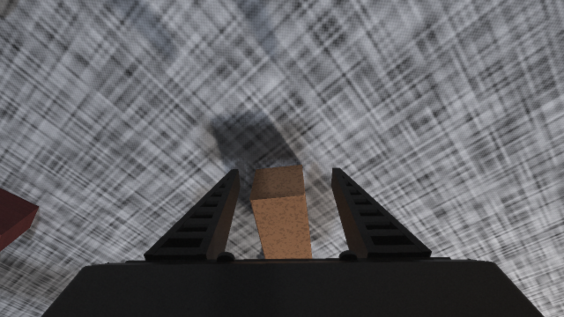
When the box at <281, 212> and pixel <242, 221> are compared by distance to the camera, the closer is the box at <281, 212>.
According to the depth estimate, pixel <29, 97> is 16.3 cm from the camera.
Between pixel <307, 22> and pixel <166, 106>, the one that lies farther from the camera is pixel <166, 106>.
